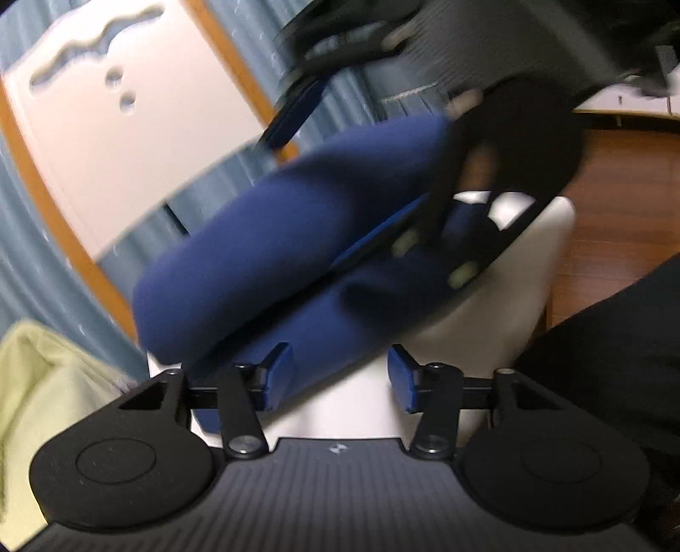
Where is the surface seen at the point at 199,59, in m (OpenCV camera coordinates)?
(-0.205, -0.314, 0.345)

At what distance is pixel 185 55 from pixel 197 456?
19.65 inches

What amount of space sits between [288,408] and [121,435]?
0.161m

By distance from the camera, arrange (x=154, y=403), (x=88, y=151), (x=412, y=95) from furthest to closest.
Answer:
1. (x=412, y=95)
2. (x=88, y=151)
3. (x=154, y=403)

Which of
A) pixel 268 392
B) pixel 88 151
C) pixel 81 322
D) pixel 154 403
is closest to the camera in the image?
pixel 154 403

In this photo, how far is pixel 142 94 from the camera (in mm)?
345

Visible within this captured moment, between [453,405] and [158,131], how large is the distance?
19.31 inches

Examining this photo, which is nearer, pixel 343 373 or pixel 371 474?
pixel 371 474

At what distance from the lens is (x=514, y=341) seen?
0.549 ft

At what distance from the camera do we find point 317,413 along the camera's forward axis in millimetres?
192

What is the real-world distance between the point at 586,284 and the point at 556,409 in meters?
0.940

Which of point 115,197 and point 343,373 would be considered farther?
point 115,197

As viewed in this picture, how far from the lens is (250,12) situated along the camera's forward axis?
43.07 inches

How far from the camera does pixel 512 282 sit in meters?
0.197

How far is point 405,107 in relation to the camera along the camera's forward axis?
1.501 m

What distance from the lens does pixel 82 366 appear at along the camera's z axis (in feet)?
2.140

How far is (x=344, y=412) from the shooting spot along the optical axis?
184 mm

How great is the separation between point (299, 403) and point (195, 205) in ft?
3.301

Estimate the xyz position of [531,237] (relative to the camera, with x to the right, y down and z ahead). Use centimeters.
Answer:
(14.8, -3.1, 21.7)

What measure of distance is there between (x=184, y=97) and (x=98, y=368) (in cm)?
79.0

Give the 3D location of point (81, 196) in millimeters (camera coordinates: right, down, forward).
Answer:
(-374, -116, 334)

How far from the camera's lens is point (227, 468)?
0.052 m
